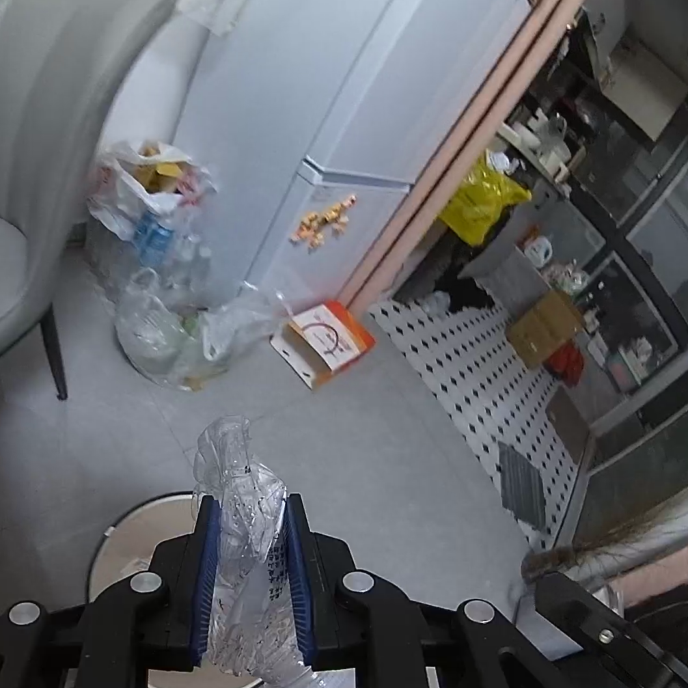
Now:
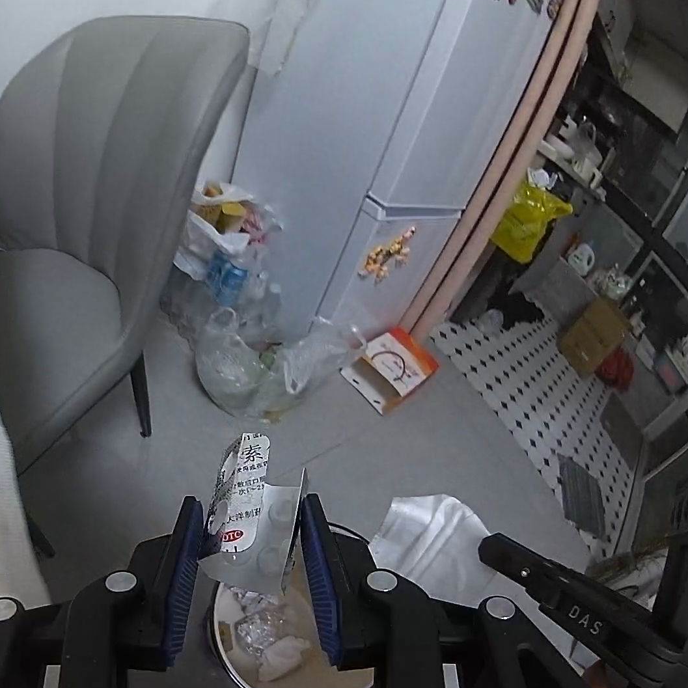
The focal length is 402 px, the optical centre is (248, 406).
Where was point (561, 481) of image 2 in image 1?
[500, 469]
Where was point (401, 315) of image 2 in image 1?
[339, 288]
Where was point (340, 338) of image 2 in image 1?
[266, 305]
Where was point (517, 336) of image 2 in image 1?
[463, 320]
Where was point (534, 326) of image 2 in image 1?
[483, 312]
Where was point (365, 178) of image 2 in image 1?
[303, 142]
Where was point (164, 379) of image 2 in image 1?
[85, 340]
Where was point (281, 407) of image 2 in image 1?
[202, 375]
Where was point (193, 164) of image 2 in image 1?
[99, 110]
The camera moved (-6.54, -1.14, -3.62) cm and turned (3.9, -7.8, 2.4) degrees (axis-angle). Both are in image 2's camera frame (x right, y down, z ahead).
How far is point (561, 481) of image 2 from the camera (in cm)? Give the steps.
Match in image 1: (500, 469)
Lens distortion: too large to triangulate
Depth ≈ 120.7 cm
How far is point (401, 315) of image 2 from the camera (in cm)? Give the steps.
Match in image 1: (339, 288)
Lens distortion: too large to triangulate
Depth ≈ 125.3 cm
